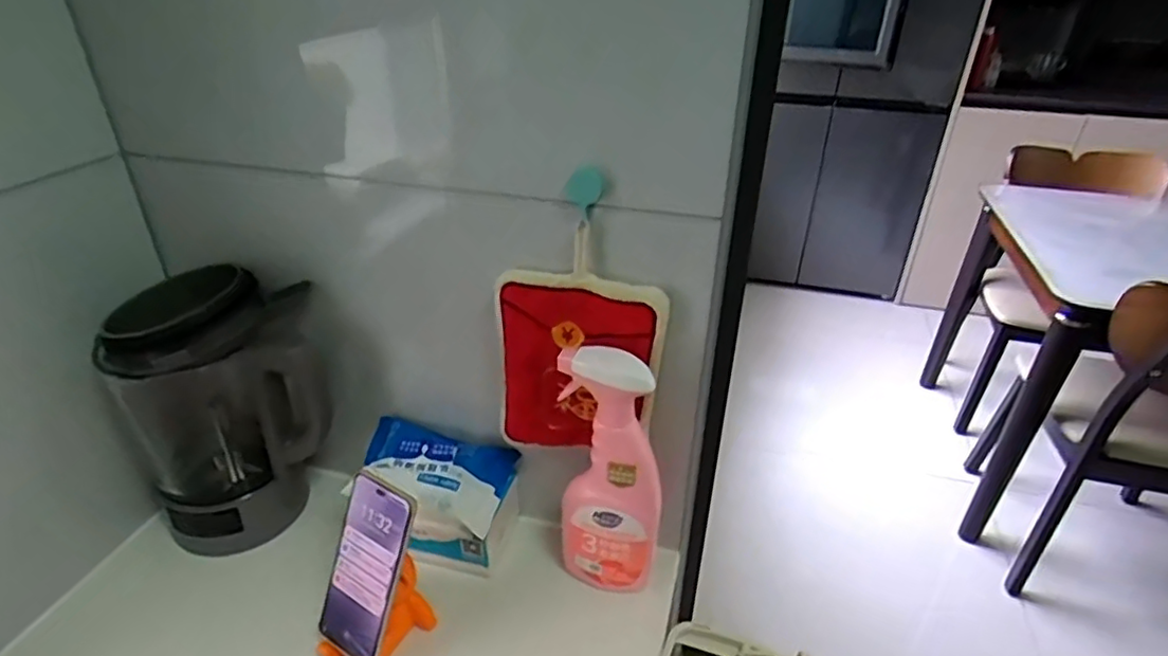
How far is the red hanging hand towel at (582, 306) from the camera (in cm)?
58.5
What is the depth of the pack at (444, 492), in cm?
70.1
